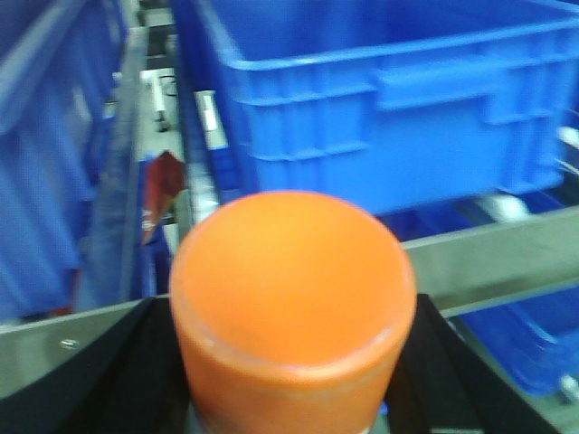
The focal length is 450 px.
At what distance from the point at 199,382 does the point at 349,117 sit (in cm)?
30.9

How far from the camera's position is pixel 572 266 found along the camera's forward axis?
17.11 inches

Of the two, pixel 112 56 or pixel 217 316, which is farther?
pixel 112 56

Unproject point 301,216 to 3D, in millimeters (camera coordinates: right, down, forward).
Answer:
(5, 4, 95)

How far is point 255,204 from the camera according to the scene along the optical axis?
0.321 feet

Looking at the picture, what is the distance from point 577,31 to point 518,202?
0.173 m

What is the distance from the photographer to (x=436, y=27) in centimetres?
60.1

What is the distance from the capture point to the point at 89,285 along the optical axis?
35.8 cm

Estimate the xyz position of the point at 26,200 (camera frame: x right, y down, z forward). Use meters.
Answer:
(-0.176, 0.003, 0.315)

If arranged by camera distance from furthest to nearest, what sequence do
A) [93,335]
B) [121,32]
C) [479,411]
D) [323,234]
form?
[121,32]
[93,335]
[323,234]
[479,411]

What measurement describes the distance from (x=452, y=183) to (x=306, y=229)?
37.8 cm

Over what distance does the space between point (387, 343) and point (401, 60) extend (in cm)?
30.7

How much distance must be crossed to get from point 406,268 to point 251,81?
27.0cm

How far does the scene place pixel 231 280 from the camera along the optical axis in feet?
0.272

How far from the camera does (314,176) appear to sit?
1.276 ft

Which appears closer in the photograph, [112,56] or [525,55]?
[525,55]

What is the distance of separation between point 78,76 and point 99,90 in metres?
0.096

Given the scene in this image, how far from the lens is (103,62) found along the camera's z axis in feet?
2.163

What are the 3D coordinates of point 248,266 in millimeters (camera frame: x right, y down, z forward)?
(-6, 13, 85)

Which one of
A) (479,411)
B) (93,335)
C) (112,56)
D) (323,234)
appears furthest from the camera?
(112,56)

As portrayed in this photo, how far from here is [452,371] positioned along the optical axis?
0.264 ft

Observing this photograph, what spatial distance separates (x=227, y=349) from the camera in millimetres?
75

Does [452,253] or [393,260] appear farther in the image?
[452,253]
